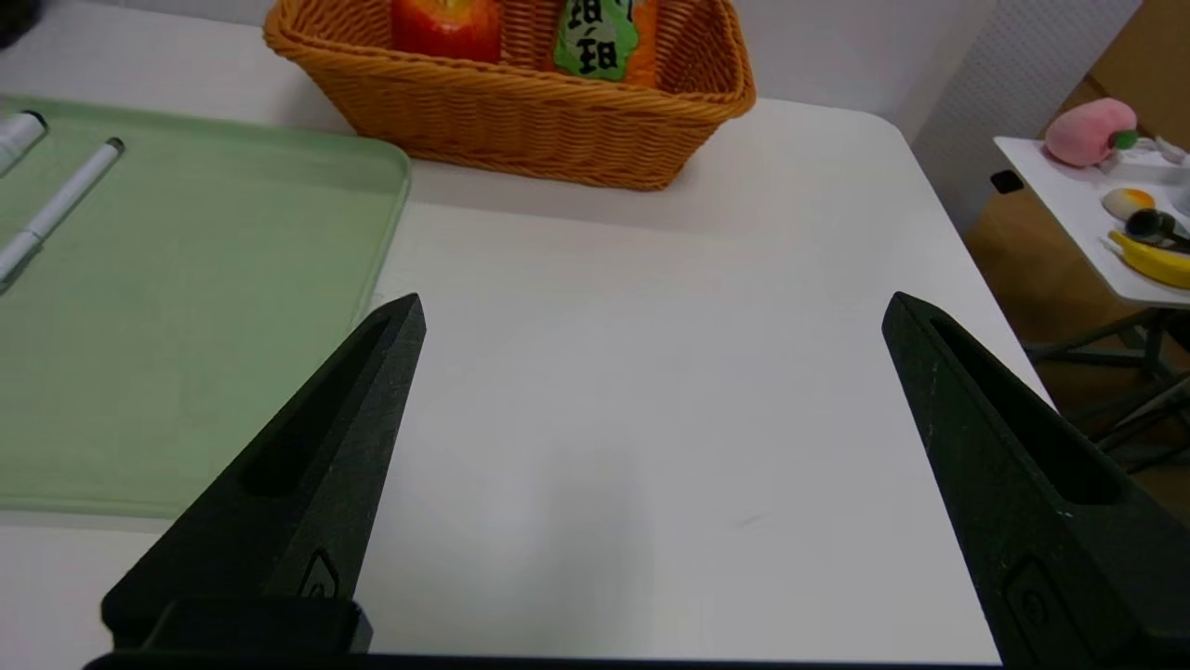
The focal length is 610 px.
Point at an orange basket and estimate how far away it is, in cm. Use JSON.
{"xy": [506, 117], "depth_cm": 37.6}
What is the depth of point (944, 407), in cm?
10.6
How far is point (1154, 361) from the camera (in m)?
1.461
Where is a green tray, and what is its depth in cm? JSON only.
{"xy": [188, 296], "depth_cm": 31.2}
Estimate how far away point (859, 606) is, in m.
0.260
